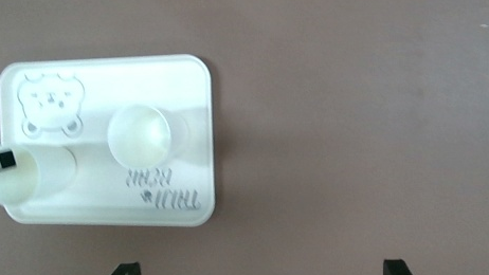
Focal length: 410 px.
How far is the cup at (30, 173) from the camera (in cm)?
50.1
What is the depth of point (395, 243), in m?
0.502
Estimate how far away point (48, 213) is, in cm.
56.8
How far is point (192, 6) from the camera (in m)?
0.533
